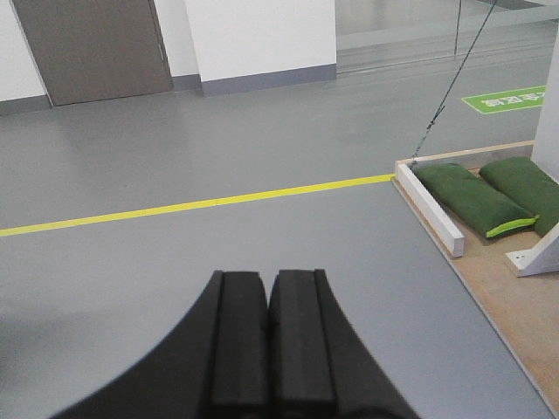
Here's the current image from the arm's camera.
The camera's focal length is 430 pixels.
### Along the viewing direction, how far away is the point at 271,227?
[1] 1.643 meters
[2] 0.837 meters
1

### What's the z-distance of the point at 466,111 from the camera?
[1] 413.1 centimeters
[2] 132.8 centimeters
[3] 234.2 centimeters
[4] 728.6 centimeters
3

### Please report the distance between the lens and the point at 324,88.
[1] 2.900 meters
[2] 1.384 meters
1

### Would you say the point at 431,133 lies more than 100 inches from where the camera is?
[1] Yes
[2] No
2

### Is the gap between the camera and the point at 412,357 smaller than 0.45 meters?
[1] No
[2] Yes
1

